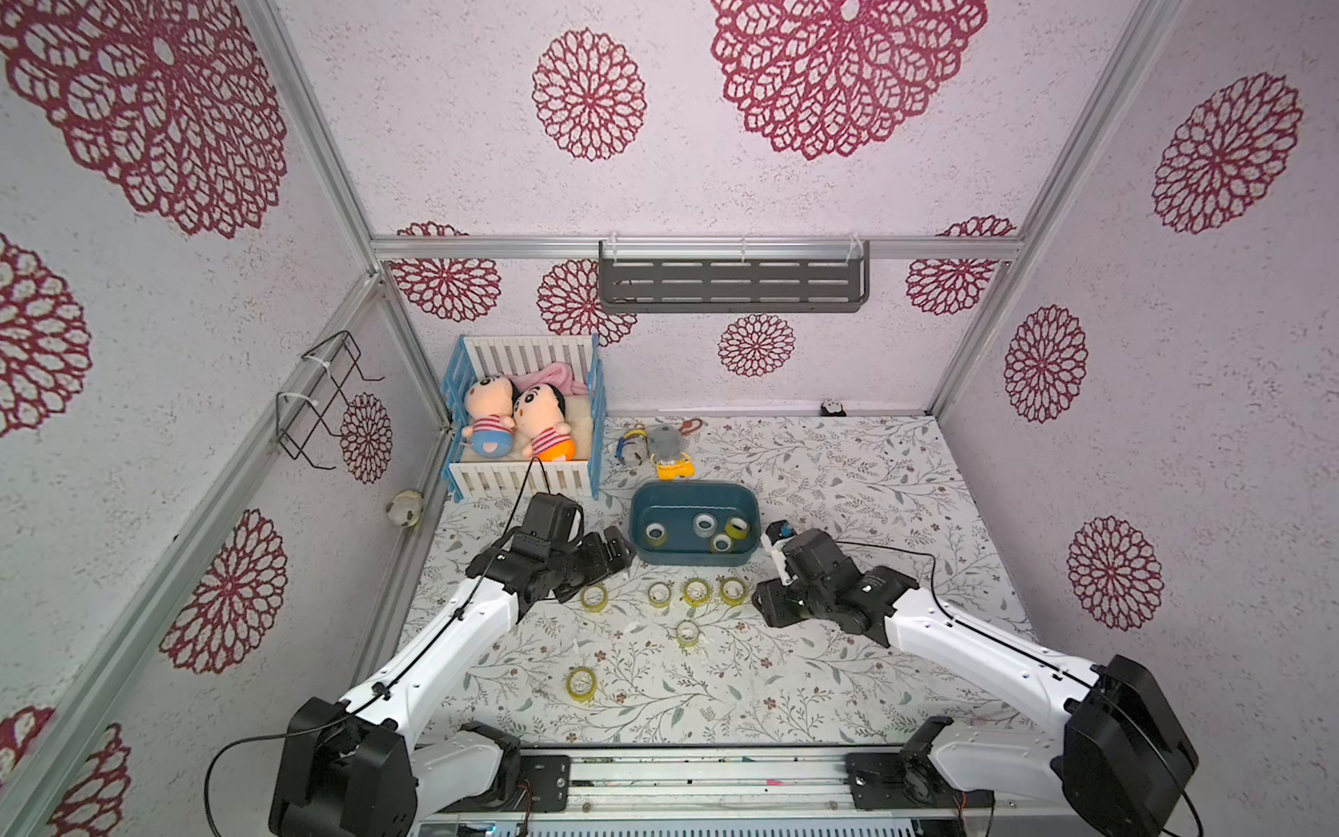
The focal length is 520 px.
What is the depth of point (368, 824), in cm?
39.5
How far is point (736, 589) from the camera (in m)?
0.950
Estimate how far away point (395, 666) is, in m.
0.463
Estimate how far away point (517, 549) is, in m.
0.648
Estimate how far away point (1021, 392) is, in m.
1.001
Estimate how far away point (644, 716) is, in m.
0.818
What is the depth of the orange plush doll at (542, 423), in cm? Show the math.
True span ≈ 15.7 cm
Edge pixels: (532, 385), (551, 461)
Apparent span = √((551 - 532)² + (461 - 385)²) = 78 px
Distance from the camera = focal length · true span / apparent span = 520 · 15.7 / 78 = 104.7 cm
